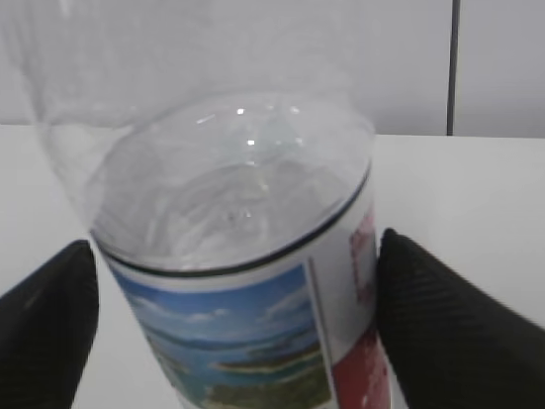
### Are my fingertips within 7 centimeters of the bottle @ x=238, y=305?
yes

